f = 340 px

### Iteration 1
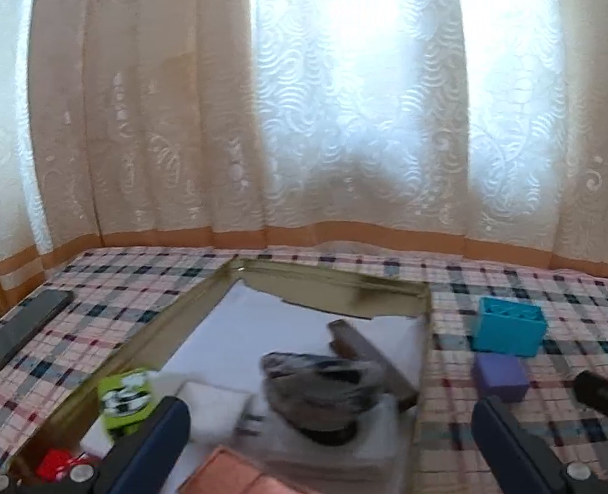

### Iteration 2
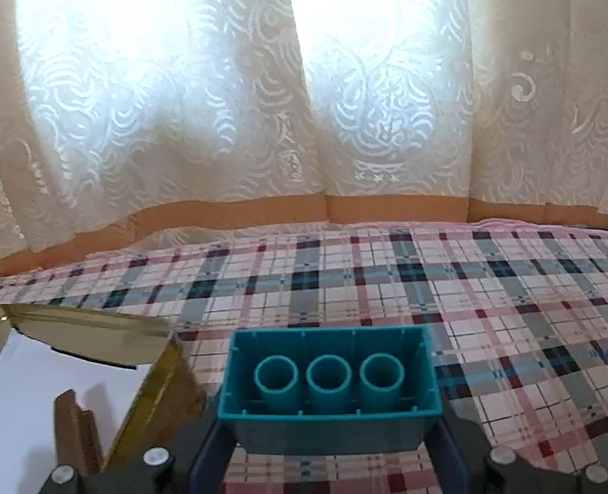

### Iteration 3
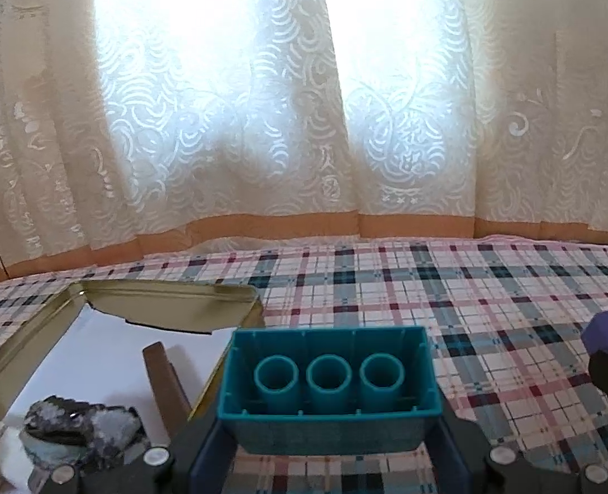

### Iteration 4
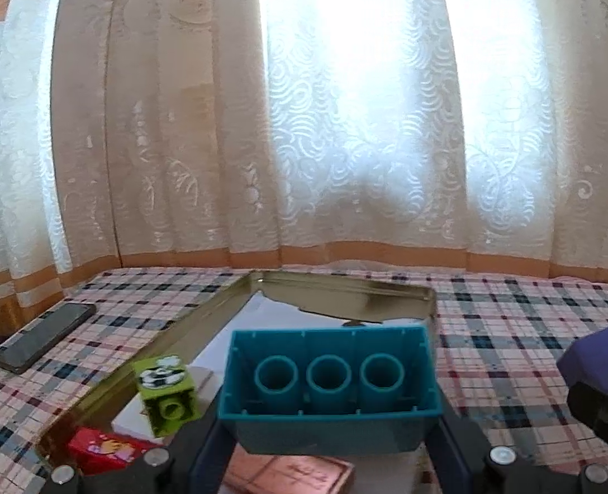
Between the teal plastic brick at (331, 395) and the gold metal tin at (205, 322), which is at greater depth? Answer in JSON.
{"estimate": "gold metal tin"}
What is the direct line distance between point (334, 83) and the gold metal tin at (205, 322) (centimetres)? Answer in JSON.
{"estimate_cm": 36.7}
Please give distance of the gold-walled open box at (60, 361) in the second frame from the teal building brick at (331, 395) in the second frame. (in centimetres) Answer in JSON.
{"estimate_cm": 21.5}
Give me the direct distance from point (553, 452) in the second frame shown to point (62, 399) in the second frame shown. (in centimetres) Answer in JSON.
{"estimate_cm": 26.4}
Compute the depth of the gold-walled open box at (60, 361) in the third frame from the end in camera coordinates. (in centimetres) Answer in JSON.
{"estimate_cm": 19.1}
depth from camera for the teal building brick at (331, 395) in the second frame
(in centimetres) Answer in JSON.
{"estimate_cm": 8.8}
